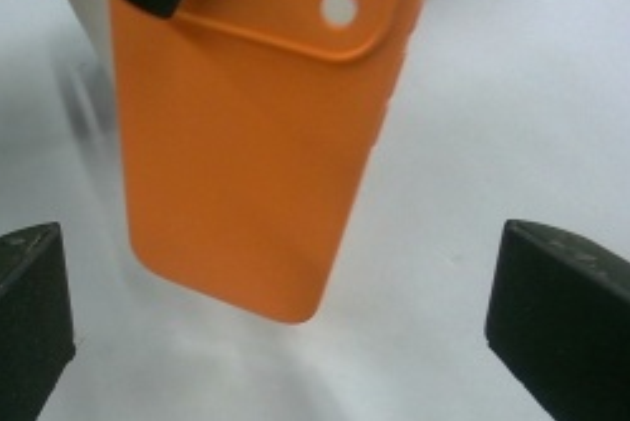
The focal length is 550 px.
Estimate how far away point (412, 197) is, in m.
0.26
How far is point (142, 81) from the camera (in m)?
0.14
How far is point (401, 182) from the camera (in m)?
0.27
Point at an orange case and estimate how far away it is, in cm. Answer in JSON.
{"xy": [255, 84], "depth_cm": 13.6}
